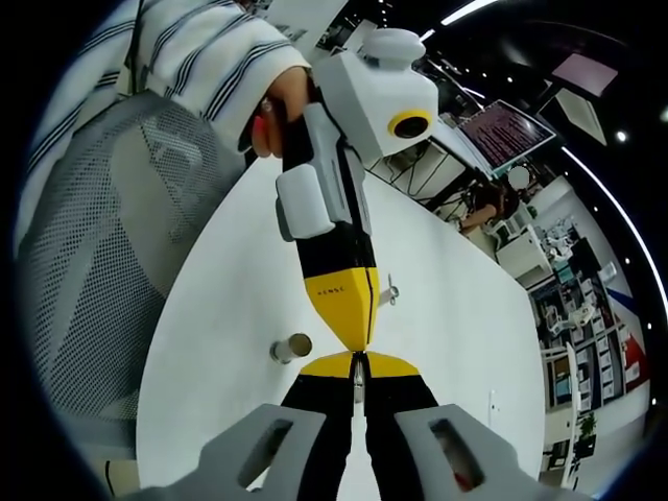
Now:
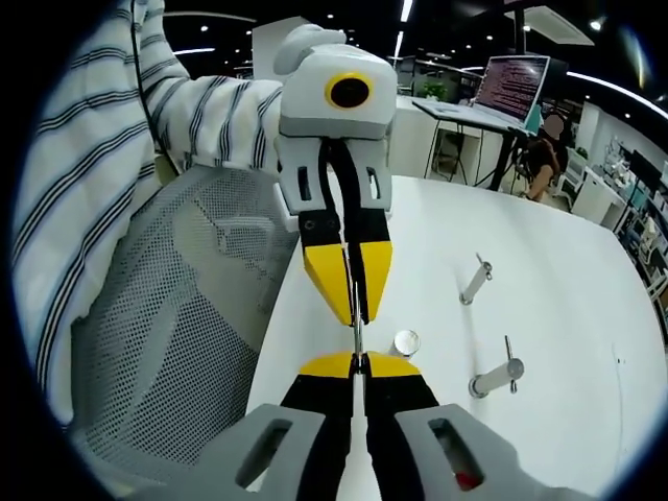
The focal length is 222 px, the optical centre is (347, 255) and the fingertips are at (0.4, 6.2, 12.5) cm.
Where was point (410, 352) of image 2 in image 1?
[301, 354]
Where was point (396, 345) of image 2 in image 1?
[290, 346]
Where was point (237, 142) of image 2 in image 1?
[198, 77]
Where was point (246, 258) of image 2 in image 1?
[170, 180]
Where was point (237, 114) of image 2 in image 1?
[217, 45]
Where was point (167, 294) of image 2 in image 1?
[87, 230]
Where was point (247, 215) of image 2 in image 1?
[181, 140]
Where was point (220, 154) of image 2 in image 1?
[174, 84]
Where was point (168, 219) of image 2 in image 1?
[108, 143]
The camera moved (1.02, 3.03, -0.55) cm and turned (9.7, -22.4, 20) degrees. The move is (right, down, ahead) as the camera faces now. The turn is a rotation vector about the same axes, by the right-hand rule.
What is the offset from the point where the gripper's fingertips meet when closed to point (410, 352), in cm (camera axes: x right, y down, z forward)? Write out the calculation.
In image 1: (301, 354)
Lens distortion: small
Corrected for the turn = (301, 354) rotated by (-9.7, 22.4, -20) degrees = (436, 402)
Parallax in y = 402 - 352 = 50 px
Pixels from centre = 402 - 255 = 147 px
Depth = (focal length · move down - pixels from centre · move ahead) / parallax = (222 · 3.03 - 147 · (-0.55)) / 50 = (672.66 - (-80.85)) / 50 = 753.51 / 50 = 15.1 cm
Right of the camera ≈ 4.7 cm
Down from the camera ≈ 7.3 cm
From the fingertips = (right, down, depth) - fingertips = (4.7, 7.3, 15.1) - (0.4, 6.2, 12.5) = (4.3, 1.1, 2.6) cm
Between the fingers? no
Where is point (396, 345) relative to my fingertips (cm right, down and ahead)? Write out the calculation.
In image 1: (290, 346)
Lens distortion: small
Corrected for the turn = (290, 346) rotated by (-9.7, 22.4, -20) degrees = (421, 394)
Parallax in y = 394 - 345 = 49 px
Pixels from centre = 394 - 255 = 139 px
Depth = (focal length · move down - pixels from centre · move ahead) / parallax = (222 · 3.03 - 139 · (-0.55)) / 49 = (672.66 - (-76.45)) / 49 = 749.11 / 49 = 15.3 cm
Right of the camera ≈ 3.6 cm
Down from the camera ≈ 6.7 cm
From the fingertips = (right, down, depth) - fingertips = (3.6, 6.7, 15.3) - (0.4, 6.2, 12.5) = (3.2, 0.5, 2.8) cm
Between the fingers? no
